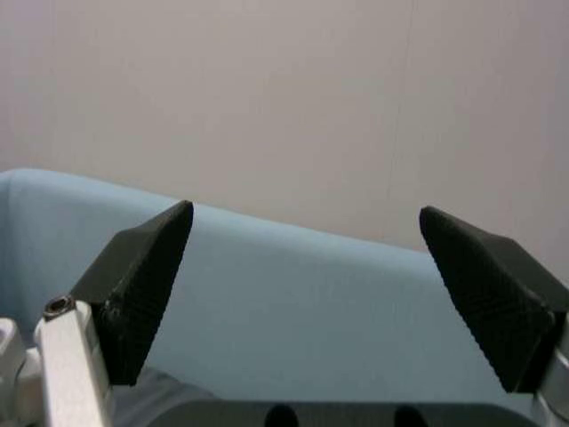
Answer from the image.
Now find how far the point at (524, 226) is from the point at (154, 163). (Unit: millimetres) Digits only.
661
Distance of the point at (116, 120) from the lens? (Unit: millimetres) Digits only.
609
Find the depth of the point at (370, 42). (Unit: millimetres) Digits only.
488
